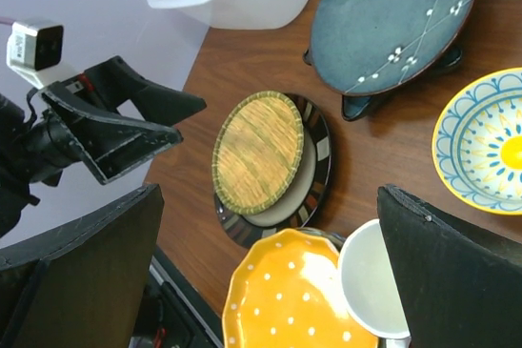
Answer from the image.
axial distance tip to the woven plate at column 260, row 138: 27.3 cm
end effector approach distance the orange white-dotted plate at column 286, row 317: 3.1 cm
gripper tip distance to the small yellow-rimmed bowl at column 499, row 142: 28.0 cm
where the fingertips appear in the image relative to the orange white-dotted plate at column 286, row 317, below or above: above
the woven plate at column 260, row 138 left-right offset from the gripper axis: 1.5 cm to the left
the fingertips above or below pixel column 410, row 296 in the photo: above
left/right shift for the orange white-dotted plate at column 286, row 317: 1.7 cm to the right
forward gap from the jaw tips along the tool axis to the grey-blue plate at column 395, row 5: 31.5 cm
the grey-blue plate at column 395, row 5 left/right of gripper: right
